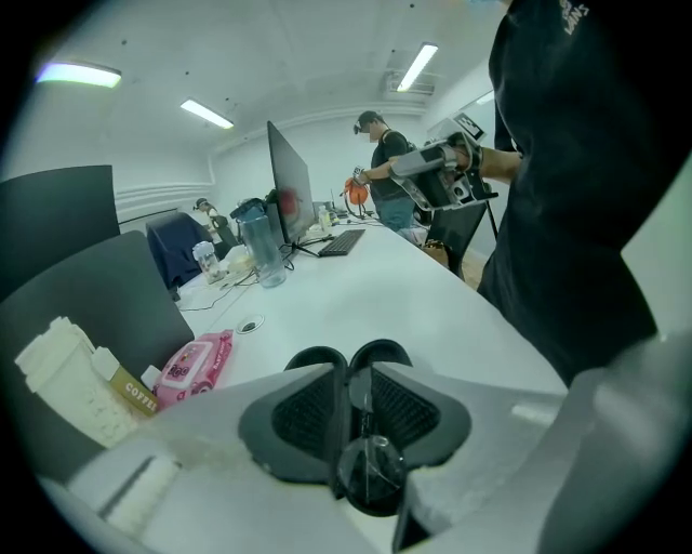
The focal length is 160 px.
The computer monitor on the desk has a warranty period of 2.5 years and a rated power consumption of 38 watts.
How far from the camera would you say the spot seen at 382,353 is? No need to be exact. 188 millimeters.
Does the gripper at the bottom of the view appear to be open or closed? Closed, or nearly so
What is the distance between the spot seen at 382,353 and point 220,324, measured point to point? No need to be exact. 375 millimeters.
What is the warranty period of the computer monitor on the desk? The warranty period of the computer monitor is 2.5 years.
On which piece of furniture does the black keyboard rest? On the white desk
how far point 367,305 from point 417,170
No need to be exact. 250 millimeters.
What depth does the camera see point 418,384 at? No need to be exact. 71 millimeters.
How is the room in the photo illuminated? The room is lit by bright rectangular lights on the ceiling.
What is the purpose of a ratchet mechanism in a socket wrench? It allows the wrench to turn a fastener in one direction while swinging back freely in the other.
